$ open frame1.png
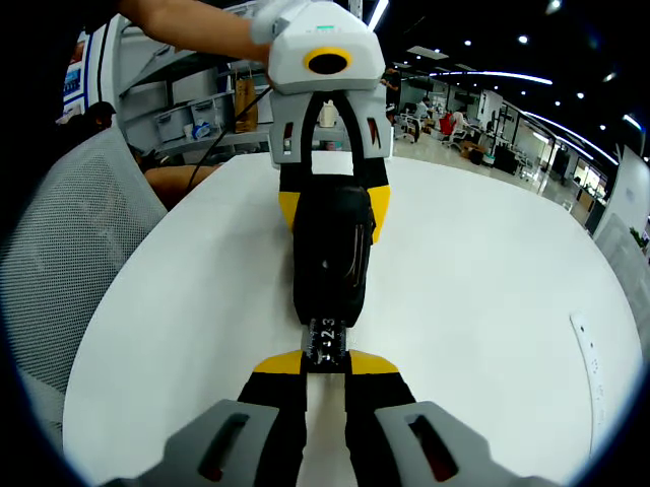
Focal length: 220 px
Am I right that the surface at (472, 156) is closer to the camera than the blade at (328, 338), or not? No.
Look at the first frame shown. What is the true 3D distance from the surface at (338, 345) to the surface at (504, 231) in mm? 319 millimetres or so.
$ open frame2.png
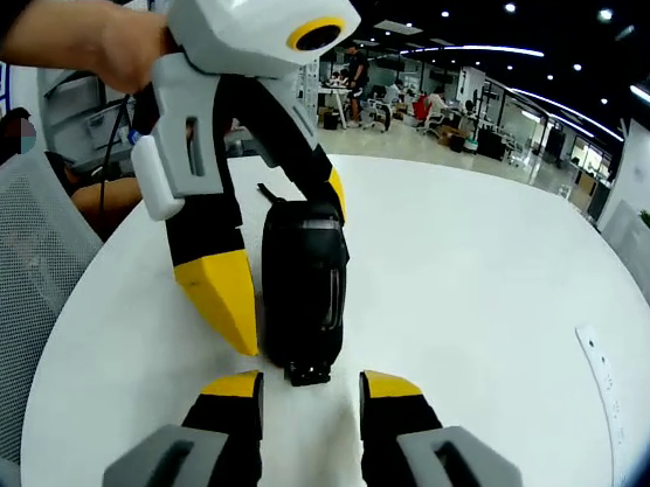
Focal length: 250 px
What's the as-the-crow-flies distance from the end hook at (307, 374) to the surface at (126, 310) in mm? My estimate is 171 millimetres.
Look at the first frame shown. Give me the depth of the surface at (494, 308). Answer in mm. Roughly 154 millimetres from the viewpoint.
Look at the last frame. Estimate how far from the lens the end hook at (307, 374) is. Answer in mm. Depth: 131 millimetres.
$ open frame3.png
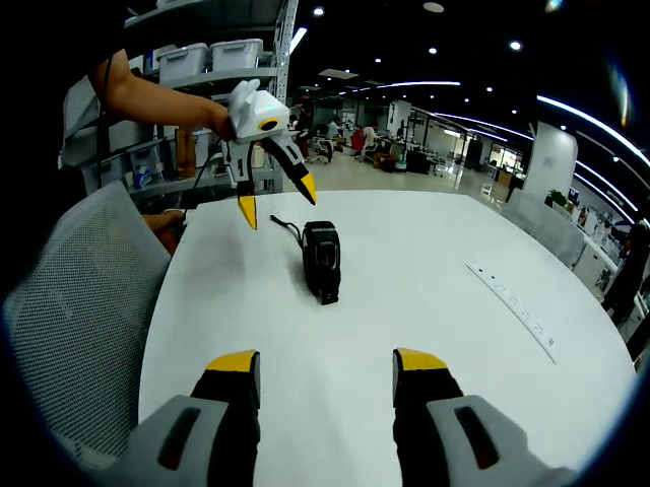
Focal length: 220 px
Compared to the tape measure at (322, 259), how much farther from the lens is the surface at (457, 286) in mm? The surface at (457, 286) is farther by 54 millimetres.
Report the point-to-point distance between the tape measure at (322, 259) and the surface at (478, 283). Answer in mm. 309 millimetres
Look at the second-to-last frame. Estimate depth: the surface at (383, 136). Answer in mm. Depth: 3736 millimetres.
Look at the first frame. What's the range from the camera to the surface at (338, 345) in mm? Looks like 114 millimetres.
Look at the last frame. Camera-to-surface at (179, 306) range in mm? That's 248 millimetres.
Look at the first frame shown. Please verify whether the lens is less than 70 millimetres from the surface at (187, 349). No.
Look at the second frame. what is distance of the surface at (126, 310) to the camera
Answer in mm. The camera is 162 millimetres from the surface at (126, 310).
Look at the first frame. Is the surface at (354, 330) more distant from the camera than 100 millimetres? Yes.
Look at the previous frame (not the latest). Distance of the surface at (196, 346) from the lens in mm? 149 millimetres or so.
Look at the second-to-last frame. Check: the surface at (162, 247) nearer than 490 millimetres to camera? Yes.
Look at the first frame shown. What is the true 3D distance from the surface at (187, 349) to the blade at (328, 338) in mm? The distance is about 109 millimetres.
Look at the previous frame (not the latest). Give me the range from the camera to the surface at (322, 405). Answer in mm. Depth: 126 millimetres.
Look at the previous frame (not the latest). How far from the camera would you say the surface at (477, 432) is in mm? 104 millimetres.
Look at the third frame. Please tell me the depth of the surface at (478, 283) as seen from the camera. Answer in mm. The depth is 340 millimetres.
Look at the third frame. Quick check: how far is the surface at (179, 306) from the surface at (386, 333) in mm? ~290 millimetres
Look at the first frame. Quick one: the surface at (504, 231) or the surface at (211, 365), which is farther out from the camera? Looks like the surface at (504, 231).
